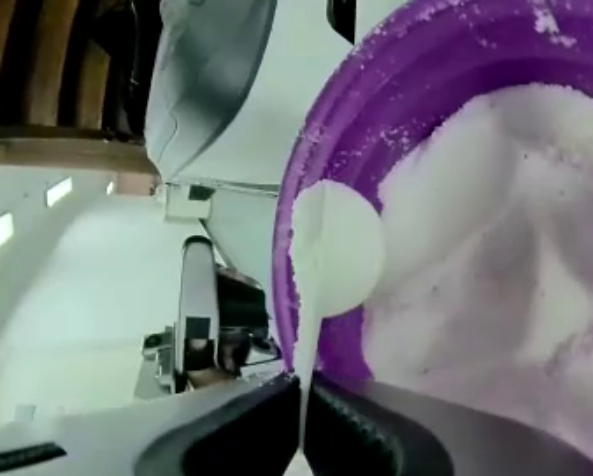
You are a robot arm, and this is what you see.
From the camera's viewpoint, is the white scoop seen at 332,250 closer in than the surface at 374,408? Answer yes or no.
no
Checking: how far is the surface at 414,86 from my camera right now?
Depth: 0.089m.
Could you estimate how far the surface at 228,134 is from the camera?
0.339m from the camera.
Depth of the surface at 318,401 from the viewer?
Estimated at 0.088m.
